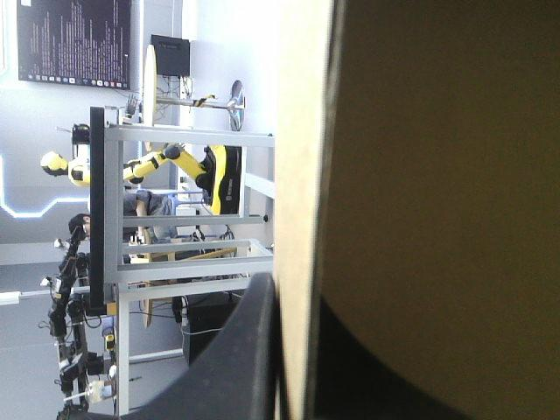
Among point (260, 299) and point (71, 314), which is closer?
point (260, 299)

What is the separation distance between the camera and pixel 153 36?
184.02 inches

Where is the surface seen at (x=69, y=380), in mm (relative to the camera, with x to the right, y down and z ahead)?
(-866, 802, 1828)

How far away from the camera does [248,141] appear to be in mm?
1963

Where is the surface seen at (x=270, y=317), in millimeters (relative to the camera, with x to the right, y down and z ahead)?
(-1, 27, 92)

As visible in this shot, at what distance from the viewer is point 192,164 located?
353.3 centimetres

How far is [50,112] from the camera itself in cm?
447.1

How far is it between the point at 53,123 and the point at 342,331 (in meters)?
5.029

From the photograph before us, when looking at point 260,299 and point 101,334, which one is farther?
point 101,334

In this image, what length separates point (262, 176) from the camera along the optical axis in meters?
2.854

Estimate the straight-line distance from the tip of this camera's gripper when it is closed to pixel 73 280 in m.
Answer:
1.943

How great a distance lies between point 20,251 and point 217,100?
8.765ft

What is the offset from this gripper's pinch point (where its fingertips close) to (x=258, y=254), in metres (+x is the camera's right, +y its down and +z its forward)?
(-0.117, 0.384, 2.614)

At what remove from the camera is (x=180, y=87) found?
4.833 metres

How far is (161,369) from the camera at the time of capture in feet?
8.765

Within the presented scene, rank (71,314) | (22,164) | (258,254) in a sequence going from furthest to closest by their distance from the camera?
(22,164) → (258,254) → (71,314)

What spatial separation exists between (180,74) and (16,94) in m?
1.630

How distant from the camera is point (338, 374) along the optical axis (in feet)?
0.228

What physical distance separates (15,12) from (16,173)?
1576 millimetres

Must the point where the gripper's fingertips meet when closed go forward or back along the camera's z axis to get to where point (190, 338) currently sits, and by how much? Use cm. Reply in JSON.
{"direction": "forward", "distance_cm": 213.4}

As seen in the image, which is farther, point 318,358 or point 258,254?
point 258,254

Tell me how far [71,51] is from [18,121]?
88.6 centimetres

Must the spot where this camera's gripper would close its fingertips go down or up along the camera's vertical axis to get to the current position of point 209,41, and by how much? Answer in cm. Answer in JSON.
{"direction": "up", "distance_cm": 143.7}

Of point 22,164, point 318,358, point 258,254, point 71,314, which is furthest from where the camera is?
point 22,164

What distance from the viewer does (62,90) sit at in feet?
14.737

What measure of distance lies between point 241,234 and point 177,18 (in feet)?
9.495

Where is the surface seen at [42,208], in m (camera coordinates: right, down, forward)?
(-2.450, 0.210, 4.567)
